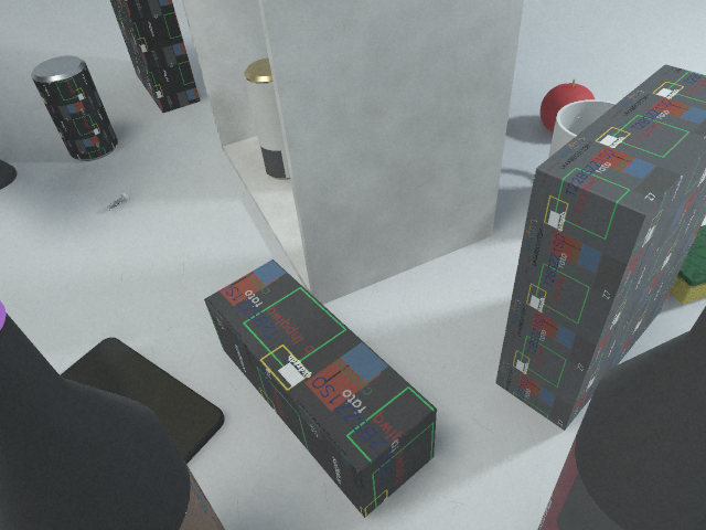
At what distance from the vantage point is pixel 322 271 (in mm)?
528

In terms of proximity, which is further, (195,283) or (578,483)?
(195,283)

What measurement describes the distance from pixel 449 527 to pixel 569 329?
0.16 metres

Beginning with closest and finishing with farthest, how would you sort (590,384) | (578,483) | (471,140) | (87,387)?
(87,387) → (578,483) → (590,384) → (471,140)

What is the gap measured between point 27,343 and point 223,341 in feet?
1.03

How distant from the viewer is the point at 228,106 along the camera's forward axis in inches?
28.68

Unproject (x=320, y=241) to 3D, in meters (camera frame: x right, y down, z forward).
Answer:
(-0.029, -0.021, 0.503)

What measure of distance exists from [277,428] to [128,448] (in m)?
0.24

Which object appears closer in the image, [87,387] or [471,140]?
[87,387]

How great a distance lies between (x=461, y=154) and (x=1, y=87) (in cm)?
84.6

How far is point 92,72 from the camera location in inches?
38.42

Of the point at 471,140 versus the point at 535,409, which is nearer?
the point at 535,409

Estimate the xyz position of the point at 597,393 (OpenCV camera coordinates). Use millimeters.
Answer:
(110, 58, 255)

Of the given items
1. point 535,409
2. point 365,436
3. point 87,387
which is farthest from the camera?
point 535,409

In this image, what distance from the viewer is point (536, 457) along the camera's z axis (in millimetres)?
431

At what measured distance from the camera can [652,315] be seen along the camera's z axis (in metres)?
0.49

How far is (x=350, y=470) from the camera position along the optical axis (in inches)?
14.63

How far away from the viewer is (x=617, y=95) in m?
0.80

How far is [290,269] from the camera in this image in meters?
0.60

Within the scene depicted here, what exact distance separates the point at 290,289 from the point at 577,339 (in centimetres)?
22.6

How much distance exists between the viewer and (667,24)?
3.114 ft

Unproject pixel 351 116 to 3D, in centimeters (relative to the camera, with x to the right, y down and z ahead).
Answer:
(-0.1, -11.4, 43.6)

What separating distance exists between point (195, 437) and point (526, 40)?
822 millimetres
